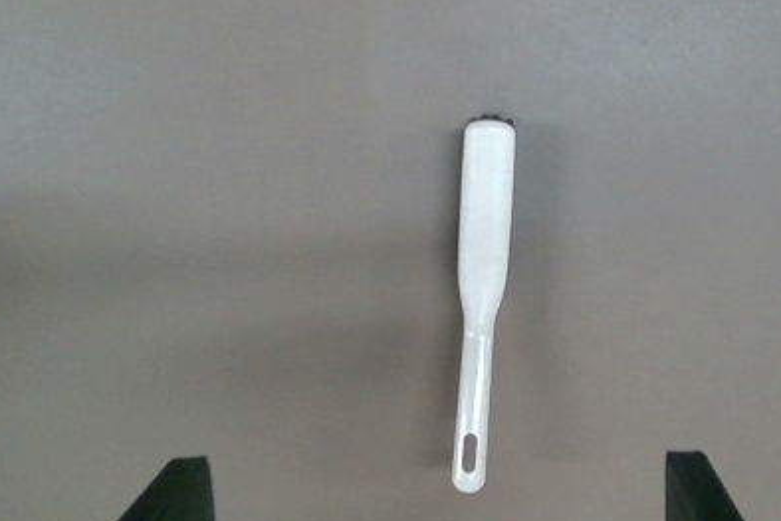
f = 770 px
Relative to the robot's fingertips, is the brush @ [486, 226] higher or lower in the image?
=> higher
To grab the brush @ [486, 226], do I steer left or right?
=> right
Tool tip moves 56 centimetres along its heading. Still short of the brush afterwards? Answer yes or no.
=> no
